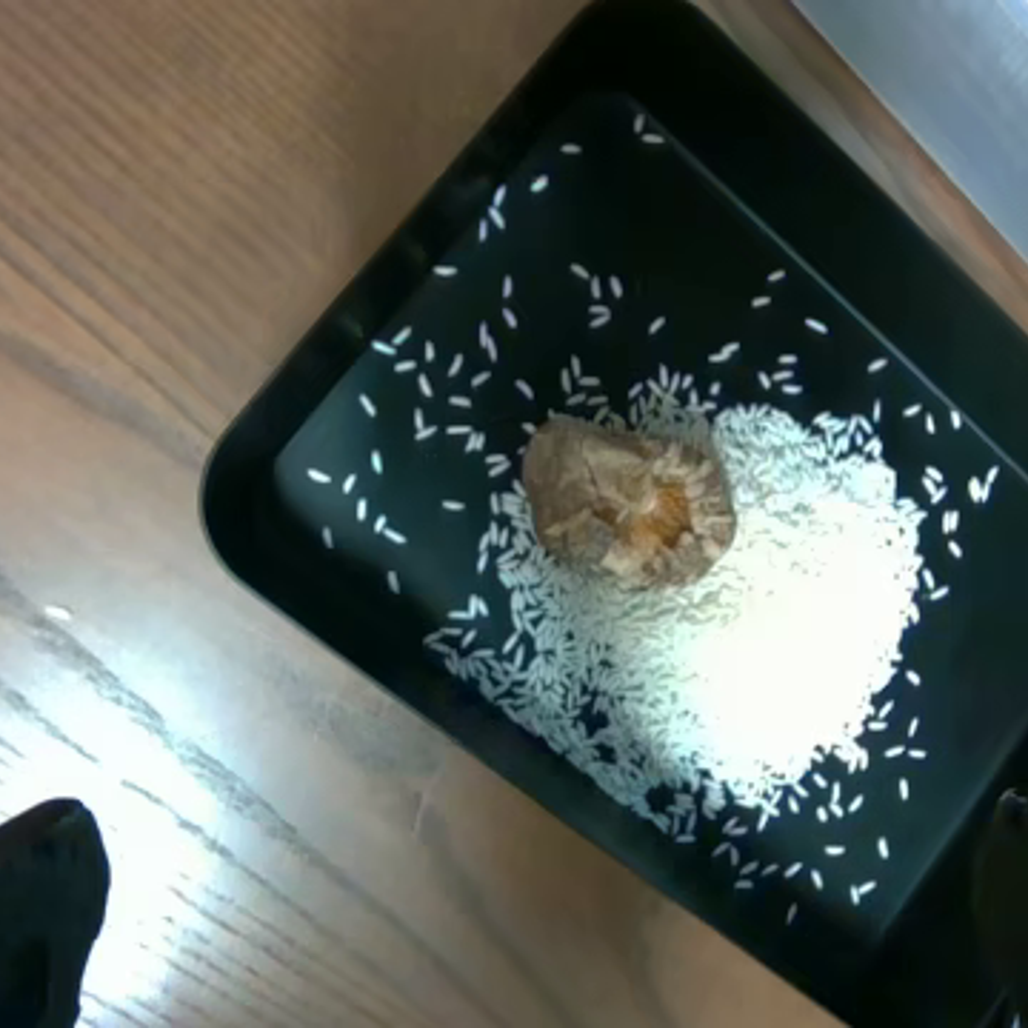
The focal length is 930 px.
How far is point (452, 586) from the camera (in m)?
0.270
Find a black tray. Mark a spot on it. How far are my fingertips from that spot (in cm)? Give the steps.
Where the fingertips would meet: at (534, 843), depth ≈ 9.5 cm
Black tray: at (703, 195), depth ≈ 28.3 cm
Forward = object depth − fingertip depth = 28.3 − 9.5 = 18.8 cm
Right of the fingertips ≈ 5.0 cm
Down from the fingertips ≈ -13.1 cm
Distance = √(forward² + right² + down²) = √(18.8² + 5.0² + (-13.1)²) = 23.5 cm
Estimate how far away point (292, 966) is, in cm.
26.8
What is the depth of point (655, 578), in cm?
27.4
